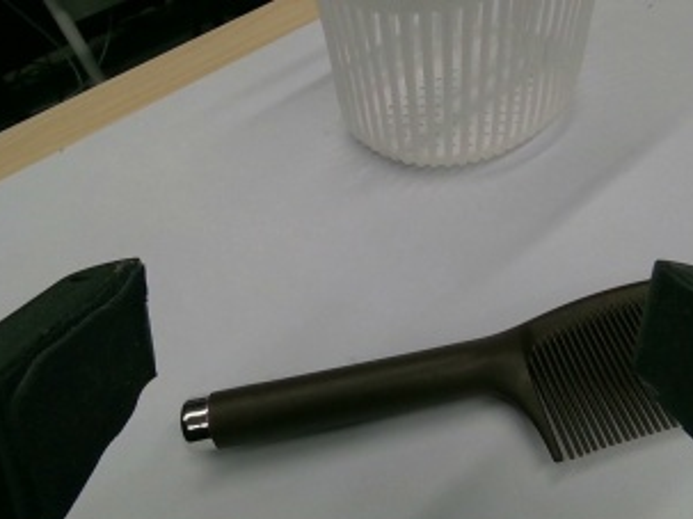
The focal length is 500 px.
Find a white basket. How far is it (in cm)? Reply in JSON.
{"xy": [453, 69], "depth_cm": 19.3}
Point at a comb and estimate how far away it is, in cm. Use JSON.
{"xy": [552, 364], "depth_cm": 16.7}
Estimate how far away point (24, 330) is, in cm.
6.8
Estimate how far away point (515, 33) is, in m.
0.188
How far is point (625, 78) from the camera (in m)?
0.265
